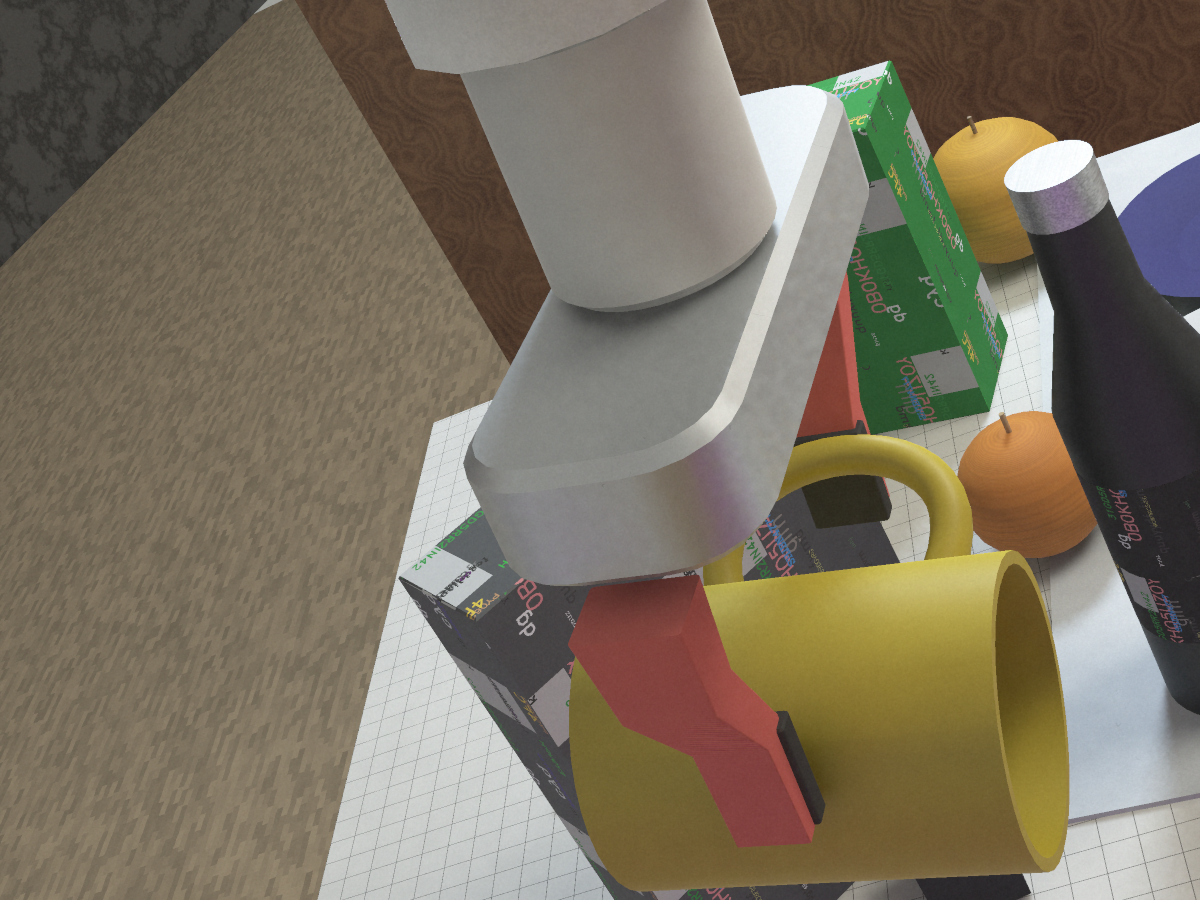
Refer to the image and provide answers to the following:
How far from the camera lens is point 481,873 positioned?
845 mm

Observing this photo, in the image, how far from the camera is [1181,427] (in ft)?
2.11

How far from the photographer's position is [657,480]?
326 millimetres

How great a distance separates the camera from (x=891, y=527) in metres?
0.91

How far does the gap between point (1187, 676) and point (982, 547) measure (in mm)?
168

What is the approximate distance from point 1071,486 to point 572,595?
10.54 inches

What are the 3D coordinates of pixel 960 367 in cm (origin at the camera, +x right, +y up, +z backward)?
(17.9, 4.1, -93.6)

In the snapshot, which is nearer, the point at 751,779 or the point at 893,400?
the point at 751,779

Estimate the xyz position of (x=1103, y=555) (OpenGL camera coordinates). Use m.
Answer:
(0.218, -0.046, -0.819)

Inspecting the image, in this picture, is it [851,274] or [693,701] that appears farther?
[851,274]

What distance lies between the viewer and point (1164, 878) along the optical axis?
2.199 ft

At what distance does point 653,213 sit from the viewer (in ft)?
1.17

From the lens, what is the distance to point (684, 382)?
34.0 centimetres

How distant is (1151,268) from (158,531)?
2254mm

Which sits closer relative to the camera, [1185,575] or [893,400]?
[1185,575]

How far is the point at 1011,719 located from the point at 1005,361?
0.55m

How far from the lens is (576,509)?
333 millimetres
